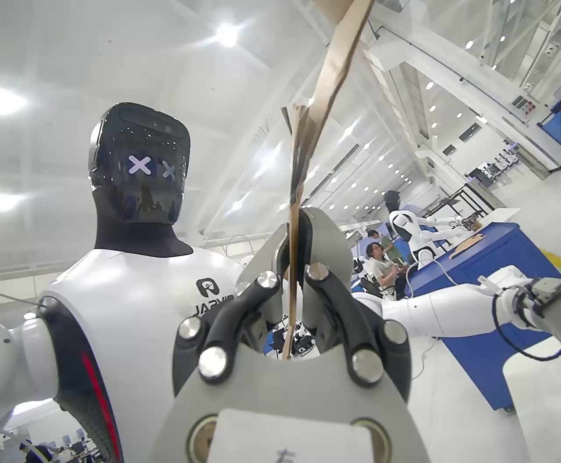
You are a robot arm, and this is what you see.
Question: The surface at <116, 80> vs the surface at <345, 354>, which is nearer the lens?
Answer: The surface at <345, 354>

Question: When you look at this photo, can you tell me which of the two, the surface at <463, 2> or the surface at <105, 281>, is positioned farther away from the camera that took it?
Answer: The surface at <463, 2>

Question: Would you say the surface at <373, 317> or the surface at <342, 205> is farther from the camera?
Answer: The surface at <342, 205>

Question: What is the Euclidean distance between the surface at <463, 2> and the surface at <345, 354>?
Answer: About 5.89 m

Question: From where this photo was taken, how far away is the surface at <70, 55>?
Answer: About 2.27 m

